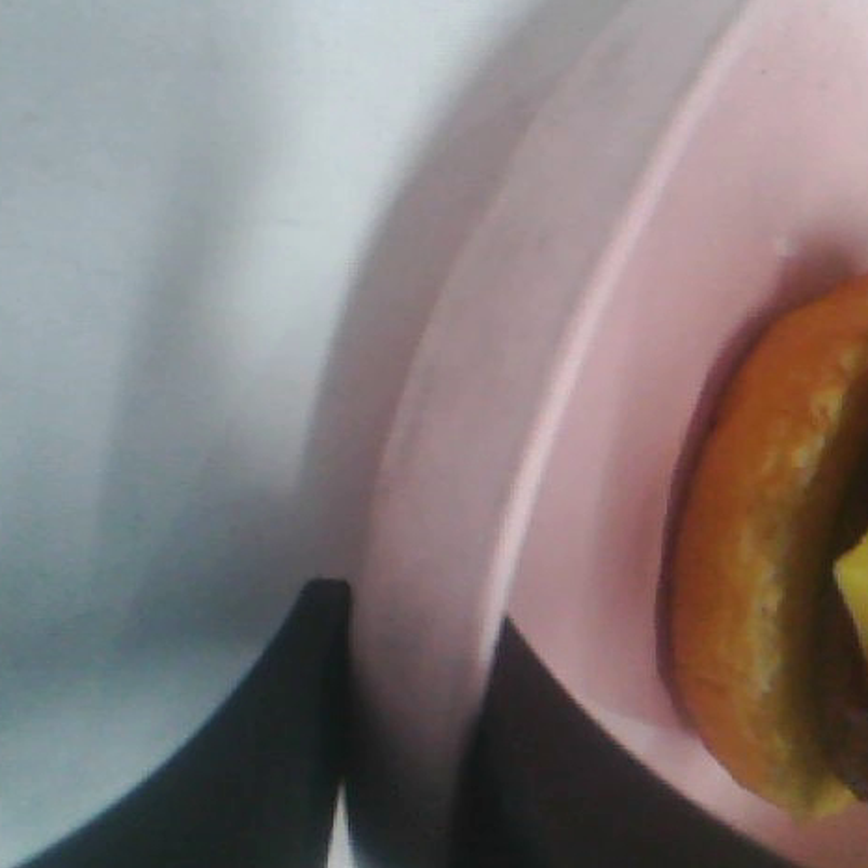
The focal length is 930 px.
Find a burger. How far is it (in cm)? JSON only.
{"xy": [829, 542], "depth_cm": 13.7}
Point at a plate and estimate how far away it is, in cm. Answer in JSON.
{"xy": [738, 151], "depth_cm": 14.2}
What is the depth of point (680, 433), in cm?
15.0
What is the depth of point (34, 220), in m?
0.10
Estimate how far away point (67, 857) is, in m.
0.06
